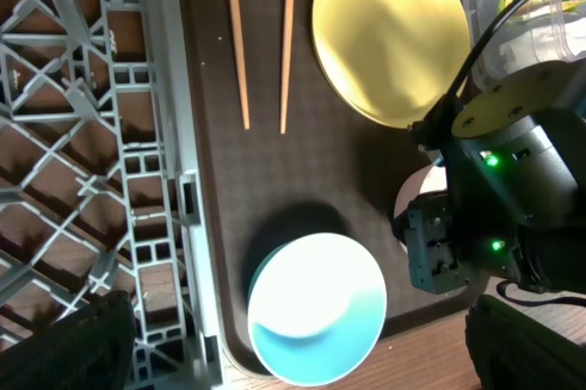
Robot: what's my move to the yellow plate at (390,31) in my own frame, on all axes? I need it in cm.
Right by 8.9 cm; up by 3.1 cm; forward by 34.6 cm
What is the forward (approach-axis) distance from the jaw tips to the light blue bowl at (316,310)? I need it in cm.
~19.1 cm
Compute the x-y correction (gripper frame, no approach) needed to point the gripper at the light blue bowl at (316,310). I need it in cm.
Right by 1.3 cm; down by 19.2 cm
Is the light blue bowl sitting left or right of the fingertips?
Right
